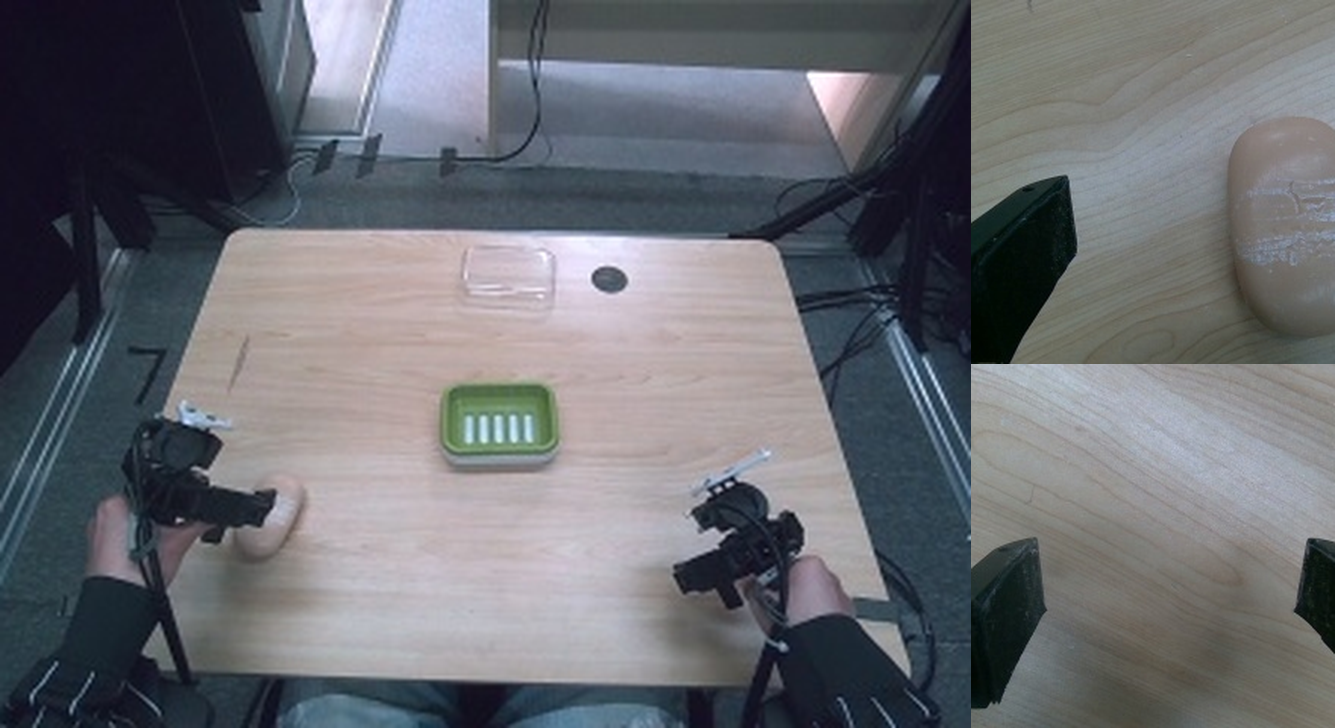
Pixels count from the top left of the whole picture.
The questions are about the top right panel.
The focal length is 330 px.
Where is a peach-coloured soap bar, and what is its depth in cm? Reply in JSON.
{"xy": [1302, 226], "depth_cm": 12.9}
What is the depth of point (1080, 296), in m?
0.156
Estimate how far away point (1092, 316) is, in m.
0.155
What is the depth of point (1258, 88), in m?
0.166
